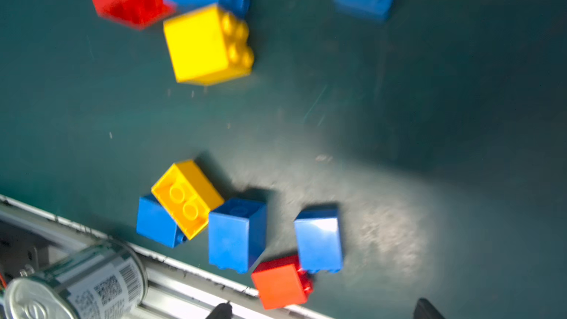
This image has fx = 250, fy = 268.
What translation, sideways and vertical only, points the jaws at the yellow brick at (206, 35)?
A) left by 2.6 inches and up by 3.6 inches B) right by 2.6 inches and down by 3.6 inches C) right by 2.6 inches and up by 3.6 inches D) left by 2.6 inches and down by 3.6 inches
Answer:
A
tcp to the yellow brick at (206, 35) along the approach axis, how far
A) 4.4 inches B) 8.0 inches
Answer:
A
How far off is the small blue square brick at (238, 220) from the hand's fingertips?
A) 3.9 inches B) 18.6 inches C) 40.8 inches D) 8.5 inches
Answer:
A
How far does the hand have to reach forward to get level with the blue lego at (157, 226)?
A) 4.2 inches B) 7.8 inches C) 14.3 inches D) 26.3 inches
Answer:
A
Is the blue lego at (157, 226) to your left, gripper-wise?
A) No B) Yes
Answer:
B
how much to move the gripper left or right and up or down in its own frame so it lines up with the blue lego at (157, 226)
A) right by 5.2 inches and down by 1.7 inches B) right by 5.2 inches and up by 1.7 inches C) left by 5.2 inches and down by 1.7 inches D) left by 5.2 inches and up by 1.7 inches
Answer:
C
